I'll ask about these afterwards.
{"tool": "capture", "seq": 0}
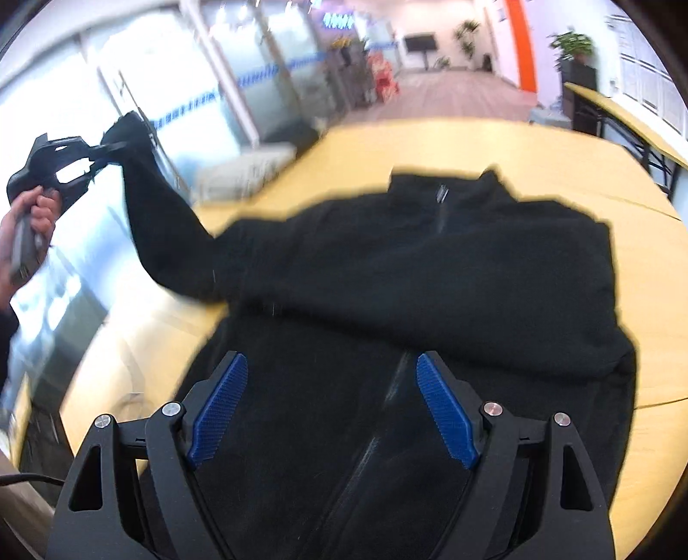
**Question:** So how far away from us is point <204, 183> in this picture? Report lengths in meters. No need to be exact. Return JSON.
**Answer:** {"answer_m": 0.66}

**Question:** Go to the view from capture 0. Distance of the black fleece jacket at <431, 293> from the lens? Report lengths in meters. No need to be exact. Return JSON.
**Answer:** {"answer_m": 0.27}

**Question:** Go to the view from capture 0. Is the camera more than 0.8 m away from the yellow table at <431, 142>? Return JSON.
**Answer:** {"answer": false}

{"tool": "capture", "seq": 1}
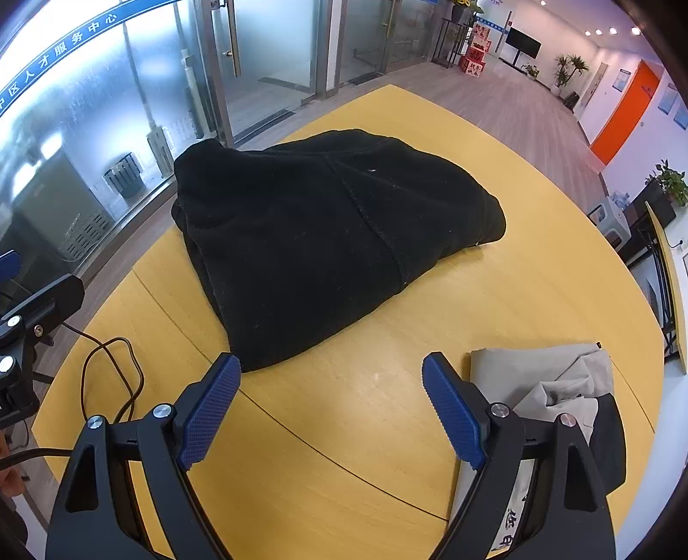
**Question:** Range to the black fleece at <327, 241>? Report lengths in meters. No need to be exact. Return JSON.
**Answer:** {"answer_m": 0.30}

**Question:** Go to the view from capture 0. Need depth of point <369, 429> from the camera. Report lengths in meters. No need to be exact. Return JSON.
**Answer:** {"answer_m": 0.20}

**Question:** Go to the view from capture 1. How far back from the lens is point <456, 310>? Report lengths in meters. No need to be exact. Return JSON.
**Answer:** {"answer_m": 0.34}

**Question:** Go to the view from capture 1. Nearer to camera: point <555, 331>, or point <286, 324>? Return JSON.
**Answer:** {"answer": "point <286, 324>"}

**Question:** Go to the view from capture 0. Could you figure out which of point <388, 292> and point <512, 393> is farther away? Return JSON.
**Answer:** {"answer": "point <388, 292>"}

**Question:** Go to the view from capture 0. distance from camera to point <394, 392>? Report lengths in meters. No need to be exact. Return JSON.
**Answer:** {"answer_m": 0.22}

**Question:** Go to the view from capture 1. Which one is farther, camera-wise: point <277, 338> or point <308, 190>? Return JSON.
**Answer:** {"answer": "point <308, 190>"}

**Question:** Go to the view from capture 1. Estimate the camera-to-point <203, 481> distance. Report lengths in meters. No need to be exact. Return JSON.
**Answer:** {"answer_m": 0.21}

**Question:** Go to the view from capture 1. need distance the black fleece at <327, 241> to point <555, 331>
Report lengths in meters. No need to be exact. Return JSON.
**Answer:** {"answer_m": 0.40}

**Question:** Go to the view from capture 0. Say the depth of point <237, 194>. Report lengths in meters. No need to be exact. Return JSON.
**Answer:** {"answer_m": 0.61}

